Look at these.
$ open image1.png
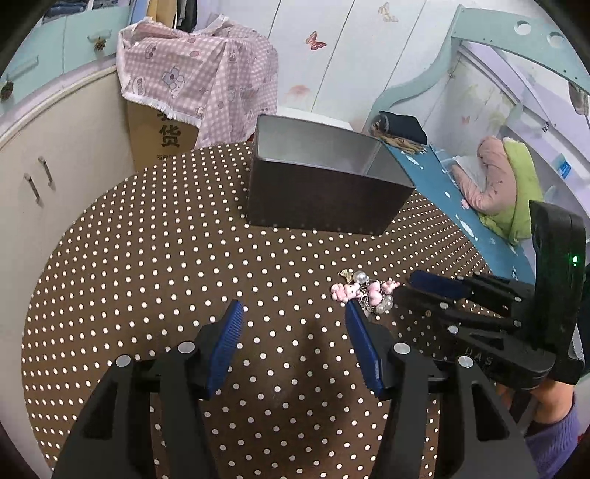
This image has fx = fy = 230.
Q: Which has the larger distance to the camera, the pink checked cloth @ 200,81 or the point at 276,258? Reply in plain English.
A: Measured from the camera, the farther of the pink checked cloth @ 200,81 and the point at 276,258 is the pink checked cloth @ 200,81.
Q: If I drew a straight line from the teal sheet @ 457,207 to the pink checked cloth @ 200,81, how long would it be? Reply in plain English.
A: The estimated distance from the pink checked cloth @ 200,81 to the teal sheet @ 457,207 is 129.5 centimetres.
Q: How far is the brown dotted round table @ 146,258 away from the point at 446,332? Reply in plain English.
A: From the brown dotted round table @ 146,258 to the point at 446,332 it is 22.1 centimetres.
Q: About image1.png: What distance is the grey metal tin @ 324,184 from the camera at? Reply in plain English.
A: The grey metal tin @ 324,184 sits 17.1 centimetres from the camera.
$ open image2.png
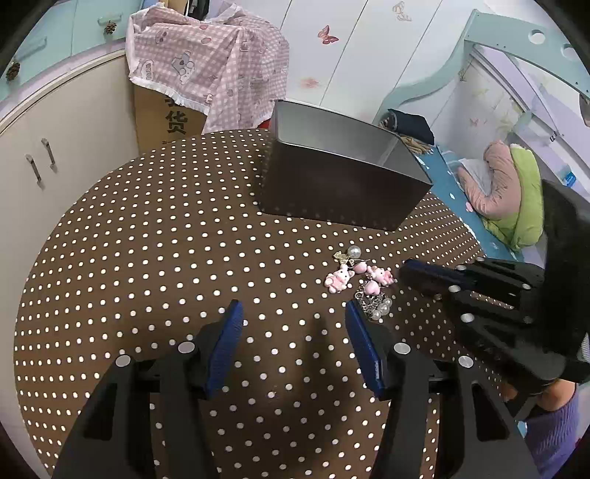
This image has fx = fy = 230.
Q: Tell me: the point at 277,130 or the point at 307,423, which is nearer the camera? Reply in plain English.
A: Depth-wise, of the point at 277,130 and the point at 307,423, the nearer is the point at 307,423.
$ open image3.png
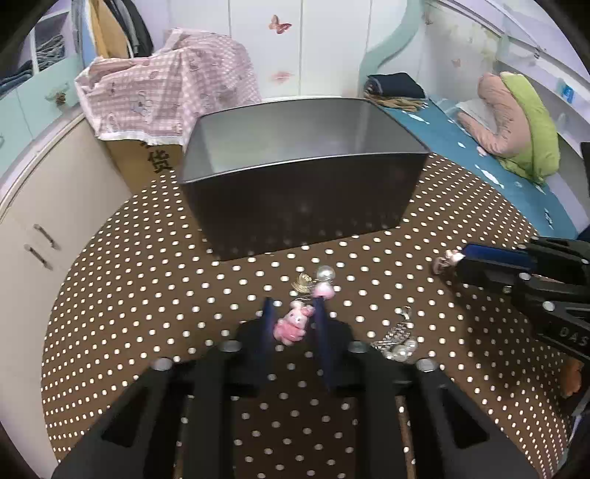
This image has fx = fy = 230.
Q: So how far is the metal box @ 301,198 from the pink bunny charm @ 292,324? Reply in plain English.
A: The distance separating the metal box @ 301,198 and the pink bunny charm @ 292,324 is roughly 6.9 centimetres.
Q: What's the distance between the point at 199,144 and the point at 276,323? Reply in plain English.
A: The straight-line distance between the point at 199,144 and the point at 276,323 is 11.5 centimetres.
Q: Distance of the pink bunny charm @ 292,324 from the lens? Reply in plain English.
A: The range from the camera to the pink bunny charm @ 292,324 is 11.8 centimetres.
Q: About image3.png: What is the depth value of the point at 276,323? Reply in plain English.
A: By my estimate, the point at 276,323 is 12.2 centimetres from the camera.
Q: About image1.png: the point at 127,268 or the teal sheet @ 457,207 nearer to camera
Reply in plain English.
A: When the point at 127,268 and the teal sheet @ 457,207 are compared by distance to the camera, the closer is the point at 127,268.
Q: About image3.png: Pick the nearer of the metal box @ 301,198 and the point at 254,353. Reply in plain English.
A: In the depth comparison of the metal box @ 301,198 and the point at 254,353, the closer one is the point at 254,353.
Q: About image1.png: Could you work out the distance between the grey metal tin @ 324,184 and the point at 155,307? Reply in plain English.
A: Between the grey metal tin @ 324,184 and the point at 155,307, the distance is 15.5 centimetres.
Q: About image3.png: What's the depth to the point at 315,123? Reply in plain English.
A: The point at 315,123 lies at roughly 13.1 centimetres from the camera.
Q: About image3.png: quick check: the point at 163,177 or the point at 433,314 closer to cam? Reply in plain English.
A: Of the two, the point at 163,177 and the point at 433,314, the one nearest the camera is the point at 433,314.
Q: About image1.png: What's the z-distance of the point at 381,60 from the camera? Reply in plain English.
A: The camera is separated from the point at 381,60 by 99.6 centimetres.
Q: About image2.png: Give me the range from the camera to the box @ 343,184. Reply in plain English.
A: Looking through the camera, the box @ 343,184 is about 17.0 centimetres away.
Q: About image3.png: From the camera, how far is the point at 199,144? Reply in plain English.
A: The estimated depth of the point at 199,144 from the camera is 12.0 centimetres.
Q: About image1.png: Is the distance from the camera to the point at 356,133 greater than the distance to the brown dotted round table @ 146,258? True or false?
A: True
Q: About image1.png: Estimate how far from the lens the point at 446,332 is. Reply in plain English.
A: Looking through the camera, the point at 446,332 is about 11.4 centimetres away.
